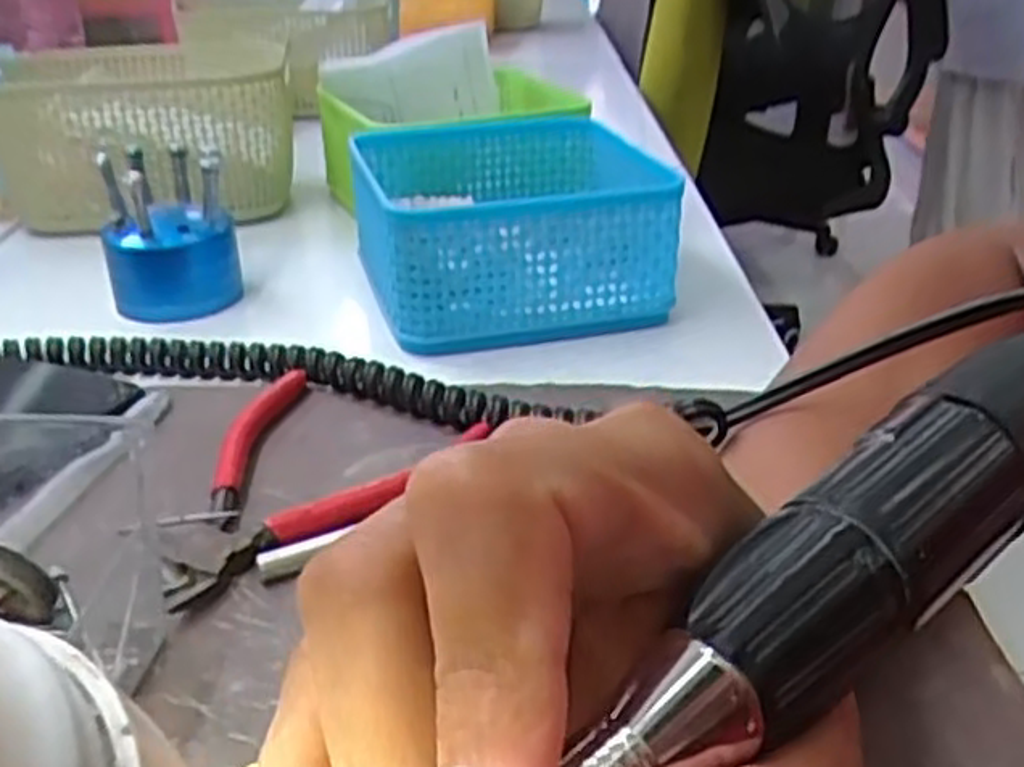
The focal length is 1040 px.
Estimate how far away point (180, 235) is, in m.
0.462
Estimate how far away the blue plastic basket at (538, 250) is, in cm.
49.4
